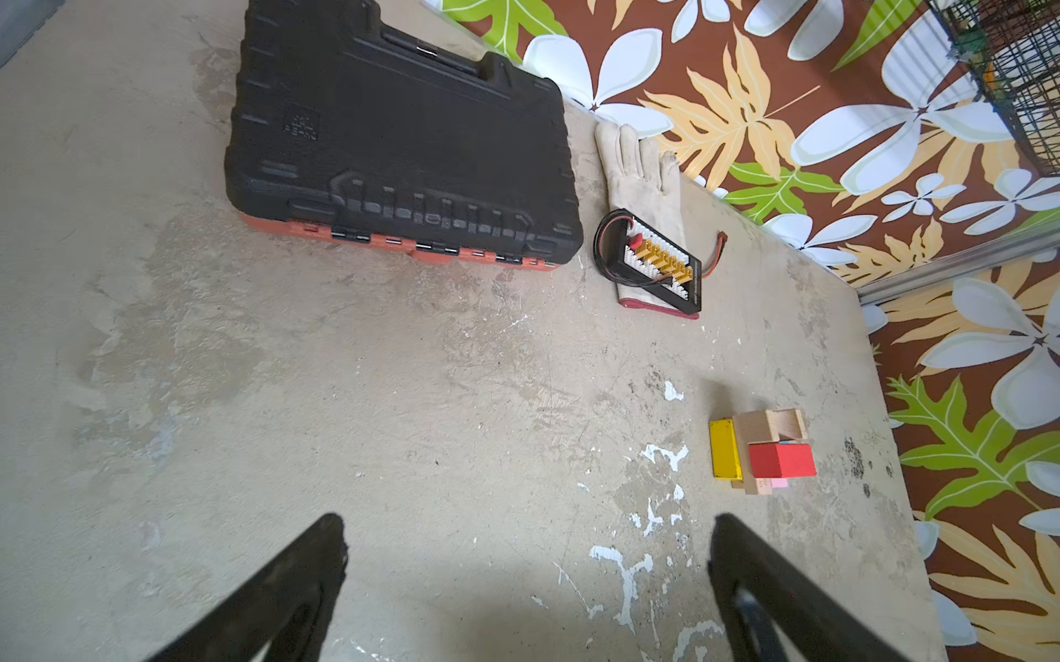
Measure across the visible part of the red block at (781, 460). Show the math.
Actual size ≈ 6.5 cm
Edges: (750, 460), (813, 460)
Apparent size = 813 − 750 = 63 px
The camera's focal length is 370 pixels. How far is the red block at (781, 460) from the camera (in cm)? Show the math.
Depth = focal length × actual size ÷ apparent size = 370 × 6.5 ÷ 63 = 38.2 cm
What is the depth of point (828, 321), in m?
0.662
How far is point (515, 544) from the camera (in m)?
0.289
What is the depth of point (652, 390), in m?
0.406
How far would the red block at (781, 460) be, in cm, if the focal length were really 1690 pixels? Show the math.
Depth = focal length × actual size ÷ apparent size = 1690 × 6.5 ÷ 63 = 174.4 cm
